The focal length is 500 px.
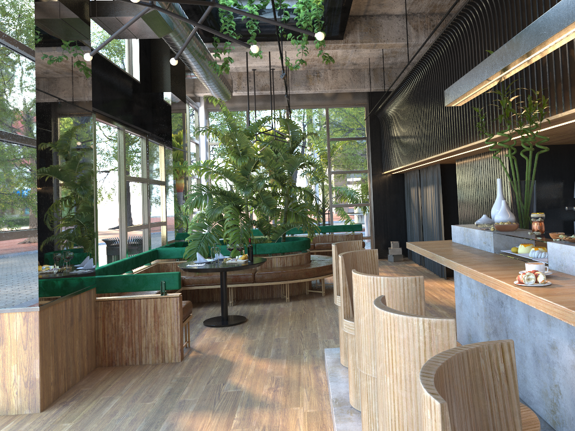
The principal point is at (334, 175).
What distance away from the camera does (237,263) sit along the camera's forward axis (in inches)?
240

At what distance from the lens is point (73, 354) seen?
168 inches

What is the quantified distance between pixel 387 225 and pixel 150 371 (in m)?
8.06

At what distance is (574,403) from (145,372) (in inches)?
140

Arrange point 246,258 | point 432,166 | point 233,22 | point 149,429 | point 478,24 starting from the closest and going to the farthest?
1. point 149,429
2. point 478,24
3. point 246,258
4. point 233,22
5. point 432,166

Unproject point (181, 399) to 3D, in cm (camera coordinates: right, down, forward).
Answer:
(-118, 172, 384)

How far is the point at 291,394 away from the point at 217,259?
8.38ft

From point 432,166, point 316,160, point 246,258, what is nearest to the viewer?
point 246,258

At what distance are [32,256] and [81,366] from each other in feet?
4.10

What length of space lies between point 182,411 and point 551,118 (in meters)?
3.51

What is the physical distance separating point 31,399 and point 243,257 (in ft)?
9.35

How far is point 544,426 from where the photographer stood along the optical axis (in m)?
2.84

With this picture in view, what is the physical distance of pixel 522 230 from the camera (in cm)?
362

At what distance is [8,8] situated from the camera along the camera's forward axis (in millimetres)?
3824

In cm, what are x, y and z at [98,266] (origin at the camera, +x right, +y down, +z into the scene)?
(-273, 105, 576)

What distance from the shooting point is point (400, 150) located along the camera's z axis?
9934 mm

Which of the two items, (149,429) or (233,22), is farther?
(233,22)

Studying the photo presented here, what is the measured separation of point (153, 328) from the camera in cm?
475

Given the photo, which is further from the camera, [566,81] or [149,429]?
[566,81]

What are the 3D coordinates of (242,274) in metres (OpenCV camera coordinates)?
(-1.33, 1.42, 7.18)

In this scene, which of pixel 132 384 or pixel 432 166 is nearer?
pixel 132 384

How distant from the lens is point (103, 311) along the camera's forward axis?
473 centimetres

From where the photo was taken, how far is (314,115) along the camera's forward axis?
1224 cm
